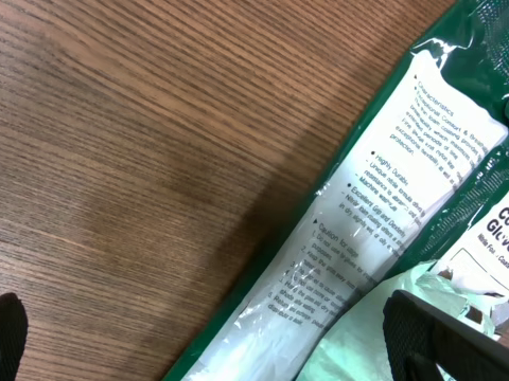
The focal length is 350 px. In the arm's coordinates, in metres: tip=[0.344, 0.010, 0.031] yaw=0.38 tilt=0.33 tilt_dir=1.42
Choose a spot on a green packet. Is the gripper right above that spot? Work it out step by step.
Green packet: at (429, 133)
Going straight down, the gripper lands at: (185, 257)
Error right in the image ≈ 0.102 m
Error up in the image ≈ 0.051 m
Image right, in the arm's axes = (cos(yaw), sin(yaw)) = (cos(0.38), sin(0.38)) = (0.929, 0.371)
Image up, in the arm's axes = (-sin(yaw), cos(yaw)) = (-0.371, 0.929)
Move = error right × image right + error up × image up = 0.102 × (0.929, 0.371) + 0.051 × (-0.371, 0.929) = (0.076, 0.085) m
New position = tip + move = (0.344, 0.010) + (0.076, 0.085) = (0.420, 0.095) m
Length of the move = √(0.076² + 0.085²) = 0.114 m
Lined up (within 0.02 m)? 0.114 ≥ 0.02, so no
